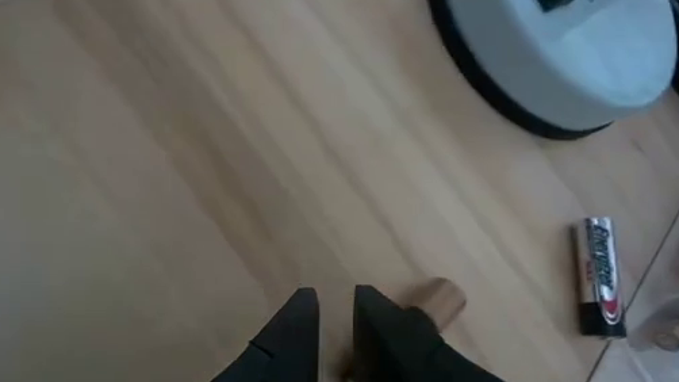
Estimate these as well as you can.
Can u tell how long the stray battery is Around 0.049m.
